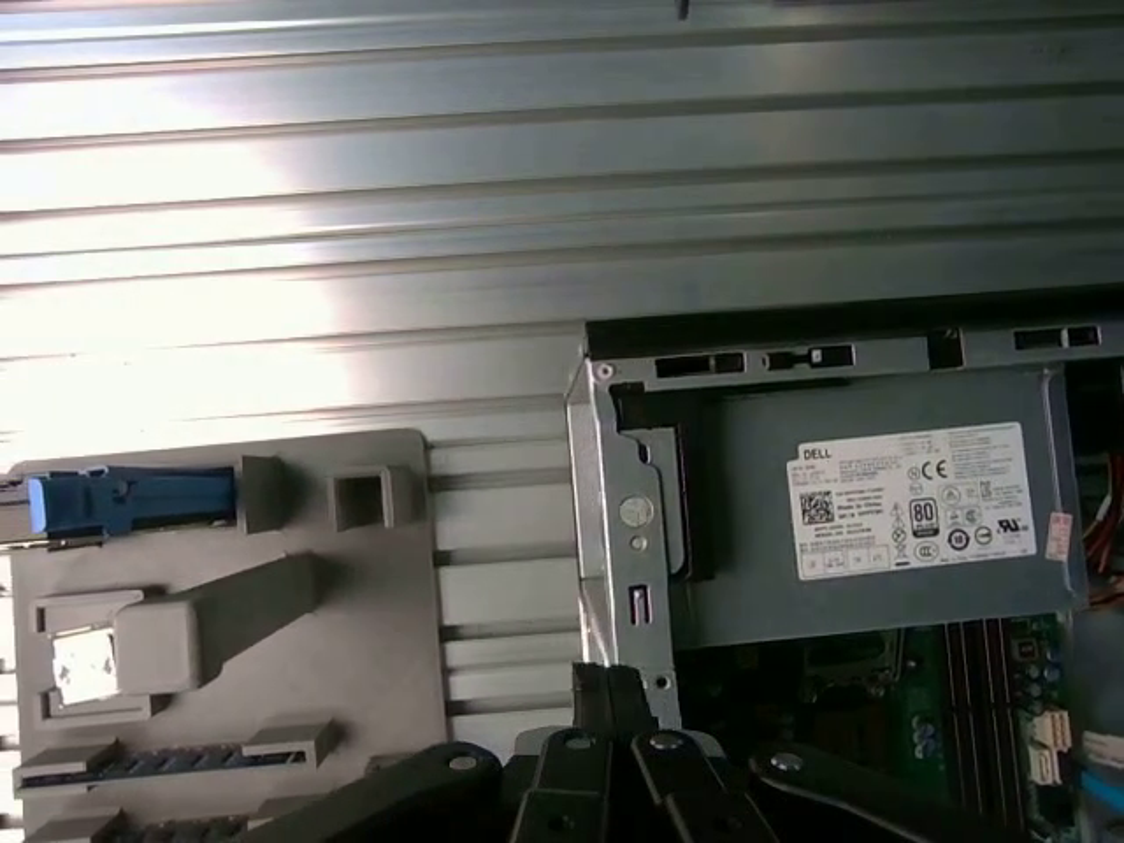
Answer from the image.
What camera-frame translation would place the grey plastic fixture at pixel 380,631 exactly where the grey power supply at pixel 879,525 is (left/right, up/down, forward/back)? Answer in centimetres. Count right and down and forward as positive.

19.5, -7.5, -14.5

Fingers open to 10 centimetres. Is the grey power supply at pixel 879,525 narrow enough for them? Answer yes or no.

Yes

